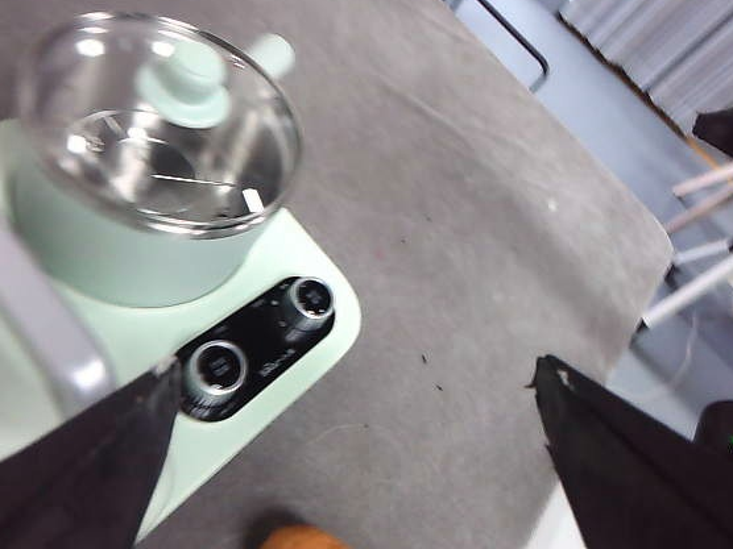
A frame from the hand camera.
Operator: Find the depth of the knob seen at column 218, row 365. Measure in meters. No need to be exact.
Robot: 0.35 meters.
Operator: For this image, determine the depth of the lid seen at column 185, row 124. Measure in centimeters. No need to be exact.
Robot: 32 centimeters.
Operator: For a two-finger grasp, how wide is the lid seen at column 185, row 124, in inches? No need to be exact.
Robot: 6 inches.
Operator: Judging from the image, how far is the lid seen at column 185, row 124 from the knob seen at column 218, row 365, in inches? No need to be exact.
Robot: 5 inches.
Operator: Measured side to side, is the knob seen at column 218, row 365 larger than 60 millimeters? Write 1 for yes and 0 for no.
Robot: 0
